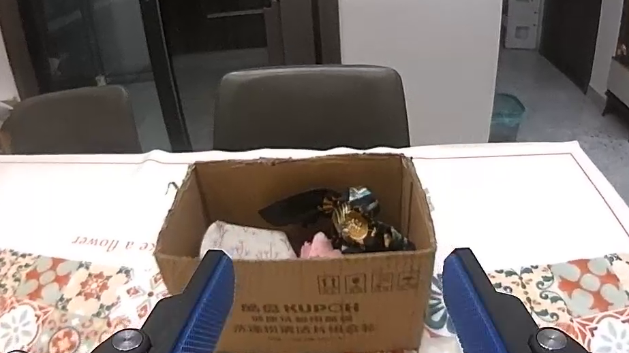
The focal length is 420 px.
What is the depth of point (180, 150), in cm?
183.1
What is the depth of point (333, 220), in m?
0.412
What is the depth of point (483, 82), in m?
1.518
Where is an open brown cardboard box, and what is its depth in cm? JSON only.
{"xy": [332, 307], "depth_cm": 33.7}
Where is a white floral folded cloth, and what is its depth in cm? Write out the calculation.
Position in the image: (247, 243)
Edge pixels: (202, 238), (292, 247)
Apparent size = sqrt((292 - 202)^2 + (247 - 238)^2) = 90 px
Physical size ≈ 9.2 cm
Depth = focal length * physical size / apparent size = 420 * 9.2 / 90 = 42.9 cm
